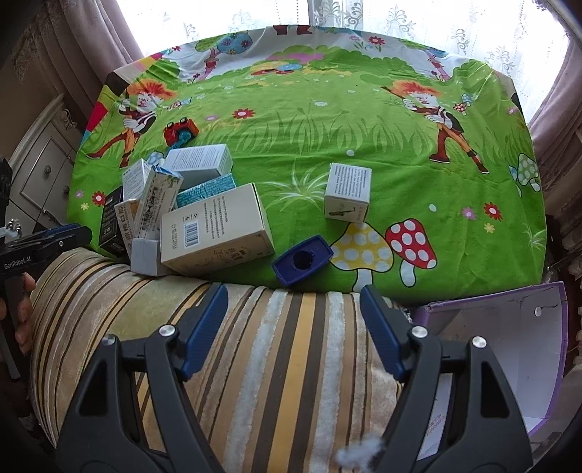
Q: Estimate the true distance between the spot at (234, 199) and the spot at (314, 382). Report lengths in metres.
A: 0.152
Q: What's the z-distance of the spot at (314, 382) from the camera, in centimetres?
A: 10.5
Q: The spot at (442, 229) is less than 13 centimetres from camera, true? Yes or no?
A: no
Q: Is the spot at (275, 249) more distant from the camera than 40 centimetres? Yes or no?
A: no
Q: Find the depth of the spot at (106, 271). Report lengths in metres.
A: 0.175
